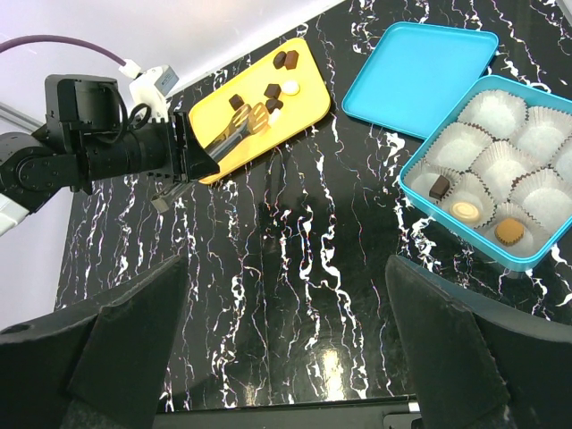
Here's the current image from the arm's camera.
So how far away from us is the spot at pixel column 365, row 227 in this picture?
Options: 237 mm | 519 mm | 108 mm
519 mm

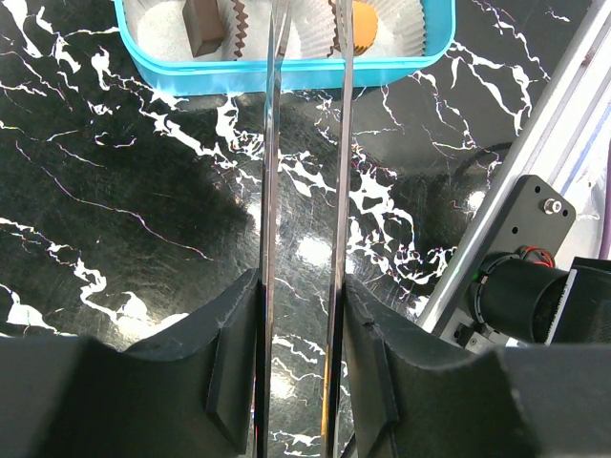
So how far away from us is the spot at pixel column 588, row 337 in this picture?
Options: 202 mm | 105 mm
202 mm

